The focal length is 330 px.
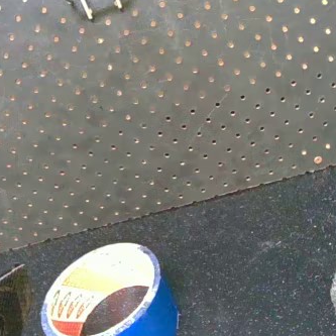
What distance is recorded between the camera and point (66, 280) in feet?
0.869

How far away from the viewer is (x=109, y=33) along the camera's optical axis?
11.95 inches

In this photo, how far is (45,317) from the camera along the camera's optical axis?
239 millimetres

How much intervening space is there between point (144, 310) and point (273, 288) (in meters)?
0.104

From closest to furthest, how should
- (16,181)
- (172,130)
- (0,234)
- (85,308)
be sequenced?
(85,308) < (172,130) < (16,181) < (0,234)

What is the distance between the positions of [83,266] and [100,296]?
0.122 feet

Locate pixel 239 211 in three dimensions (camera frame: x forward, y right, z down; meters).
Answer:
(0.340, 0.075, 0.045)

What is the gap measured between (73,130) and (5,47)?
3.82 inches

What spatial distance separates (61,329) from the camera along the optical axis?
24.2cm

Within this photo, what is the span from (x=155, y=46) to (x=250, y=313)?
241 millimetres

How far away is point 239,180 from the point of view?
36.3 centimetres

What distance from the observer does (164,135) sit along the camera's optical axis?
34.5cm

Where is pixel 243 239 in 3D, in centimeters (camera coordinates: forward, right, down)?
(30.6, 7.1, 6.7)

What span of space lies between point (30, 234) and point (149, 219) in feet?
0.501

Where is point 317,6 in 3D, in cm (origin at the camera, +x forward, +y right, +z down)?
(28.6, 13.3, -14.4)

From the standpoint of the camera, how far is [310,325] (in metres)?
0.221

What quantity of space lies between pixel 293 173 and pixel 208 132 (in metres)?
0.106

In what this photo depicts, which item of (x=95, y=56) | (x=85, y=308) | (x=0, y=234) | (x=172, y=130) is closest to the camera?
(x=85, y=308)

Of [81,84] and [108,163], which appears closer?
[81,84]

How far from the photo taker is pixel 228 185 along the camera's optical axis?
1.200 feet

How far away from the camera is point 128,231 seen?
0.371m

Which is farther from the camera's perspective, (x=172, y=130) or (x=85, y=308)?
(x=172, y=130)

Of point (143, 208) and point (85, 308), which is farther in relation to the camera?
point (143, 208)
